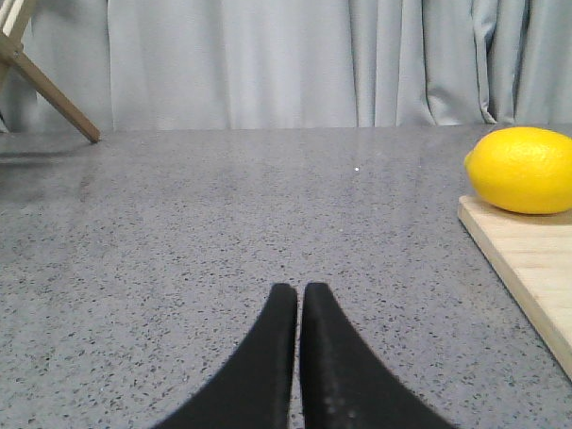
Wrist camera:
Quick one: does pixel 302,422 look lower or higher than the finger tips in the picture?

In the picture, pixel 302,422 appears lower than the finger tips.

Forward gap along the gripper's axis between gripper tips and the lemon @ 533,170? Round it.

I'd say 20 cm.

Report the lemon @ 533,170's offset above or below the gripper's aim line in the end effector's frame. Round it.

Move the gripper 3 cm down.

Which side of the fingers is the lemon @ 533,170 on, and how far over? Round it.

Something like 16 cm right.

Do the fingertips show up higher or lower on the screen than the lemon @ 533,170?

In the image, the fingertips appear lower than the lemon @ 533,170.

